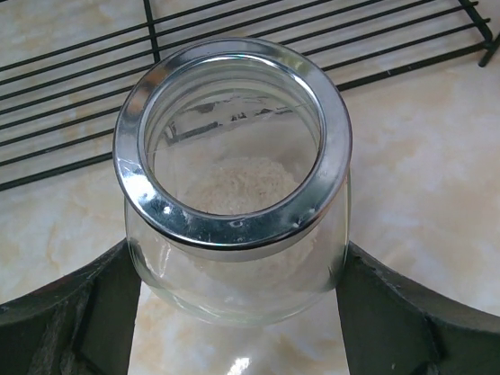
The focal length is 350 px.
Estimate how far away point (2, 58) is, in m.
0.285
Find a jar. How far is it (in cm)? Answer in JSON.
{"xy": [232, 135], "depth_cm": 12.3}
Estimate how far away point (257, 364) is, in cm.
18.9
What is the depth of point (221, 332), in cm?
19.7
